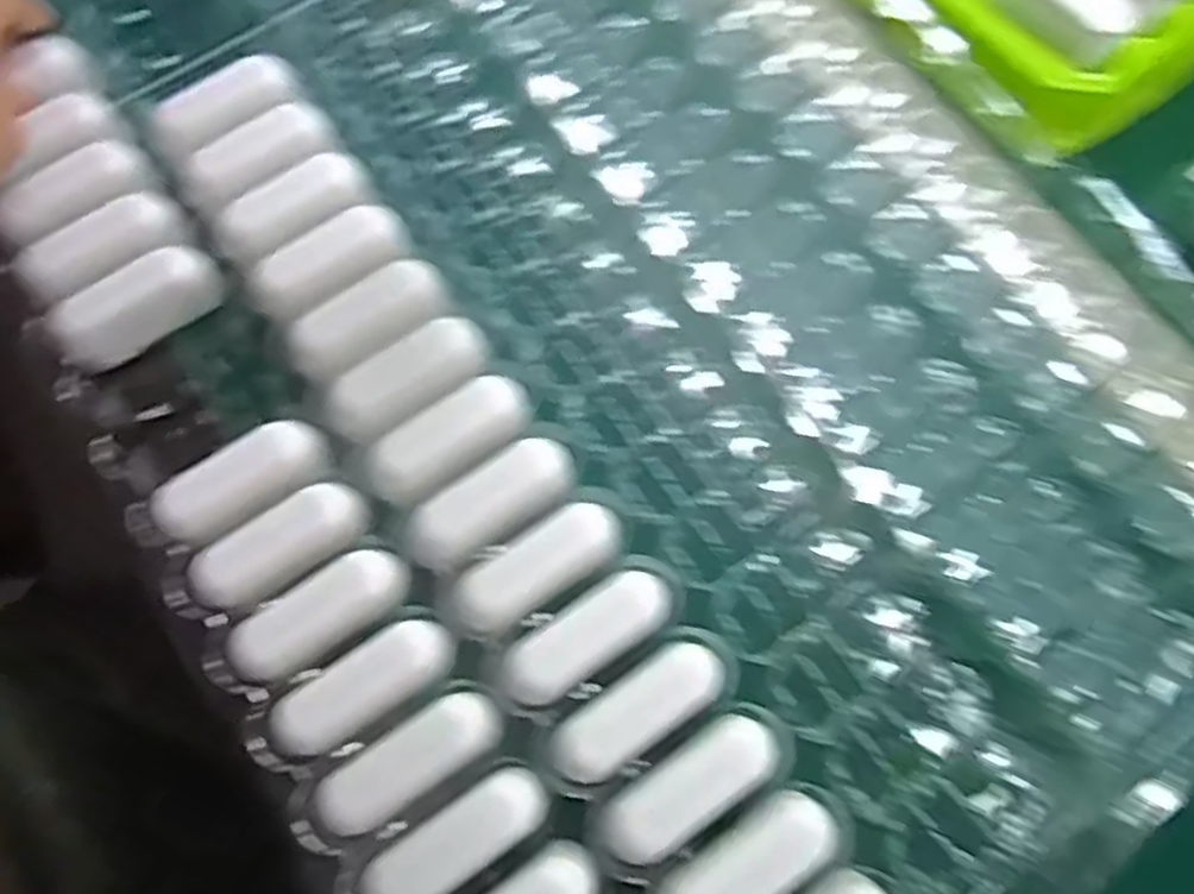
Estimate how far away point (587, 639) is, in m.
0.307
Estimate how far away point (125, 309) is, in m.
0.356
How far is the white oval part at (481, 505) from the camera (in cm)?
33.2
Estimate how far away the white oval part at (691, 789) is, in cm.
30.3
